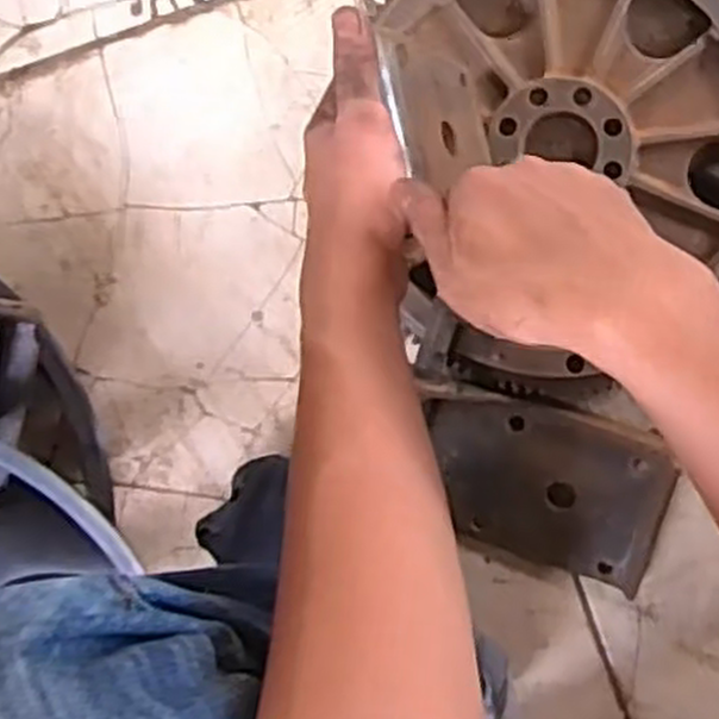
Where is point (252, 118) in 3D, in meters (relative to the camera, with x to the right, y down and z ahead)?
(-0.075, -0.175, 0.698)

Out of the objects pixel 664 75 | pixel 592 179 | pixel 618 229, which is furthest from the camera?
pixel 664 75

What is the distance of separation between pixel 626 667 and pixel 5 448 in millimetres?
438

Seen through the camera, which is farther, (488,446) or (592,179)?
(488,446)

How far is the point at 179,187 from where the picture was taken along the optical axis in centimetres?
72.0

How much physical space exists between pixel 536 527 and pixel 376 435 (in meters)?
0.348

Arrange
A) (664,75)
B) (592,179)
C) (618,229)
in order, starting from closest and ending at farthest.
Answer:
(618,229), (592,179), (664,75)

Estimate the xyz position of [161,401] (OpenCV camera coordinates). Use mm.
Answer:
(-138, 27, 743)

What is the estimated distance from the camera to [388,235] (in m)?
0.420

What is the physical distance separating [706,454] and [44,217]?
575mm

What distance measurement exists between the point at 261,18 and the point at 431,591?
1.655ft

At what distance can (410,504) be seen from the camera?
355 mm

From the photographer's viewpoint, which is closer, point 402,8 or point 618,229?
point 618,229

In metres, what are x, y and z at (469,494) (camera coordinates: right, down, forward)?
(0.080, 0.093, 0.689)

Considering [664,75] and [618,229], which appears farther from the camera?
[664,75]

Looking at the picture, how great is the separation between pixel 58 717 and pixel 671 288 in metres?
0.218

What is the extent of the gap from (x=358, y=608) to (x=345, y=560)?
0.058ft

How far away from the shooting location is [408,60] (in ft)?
1.535

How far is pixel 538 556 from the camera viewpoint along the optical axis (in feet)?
2.256

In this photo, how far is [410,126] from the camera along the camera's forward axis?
458 millimetres

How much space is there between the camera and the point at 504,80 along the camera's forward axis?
2.061 feet

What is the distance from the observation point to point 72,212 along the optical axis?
0.745m

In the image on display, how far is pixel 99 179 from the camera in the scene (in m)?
0.728
